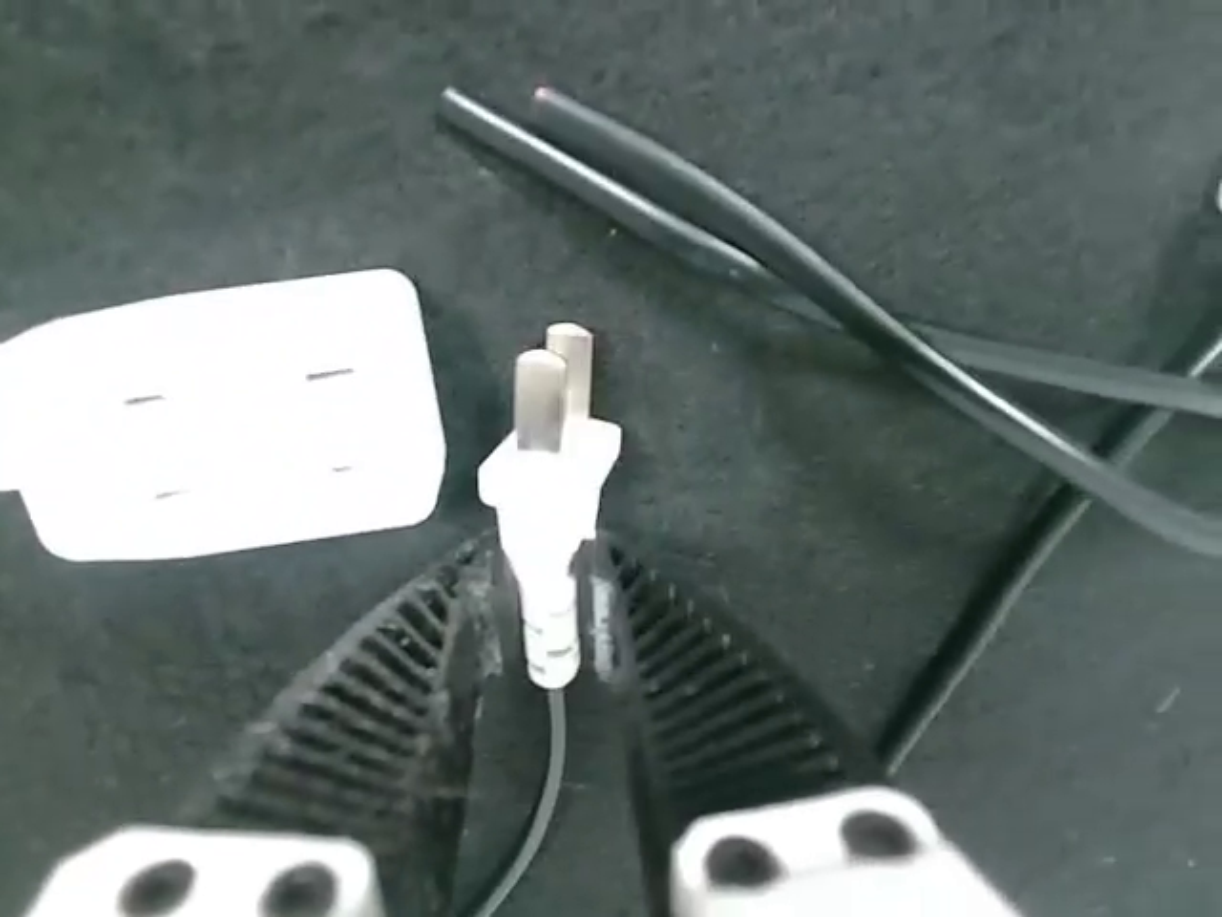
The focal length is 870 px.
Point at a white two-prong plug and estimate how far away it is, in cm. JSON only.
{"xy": [548, 499], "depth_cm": 11.3}
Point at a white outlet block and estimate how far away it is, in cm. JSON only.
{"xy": [222, 413], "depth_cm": 10.2}
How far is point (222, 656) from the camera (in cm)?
13.4
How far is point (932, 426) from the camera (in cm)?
13.2
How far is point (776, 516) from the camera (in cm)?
13.5
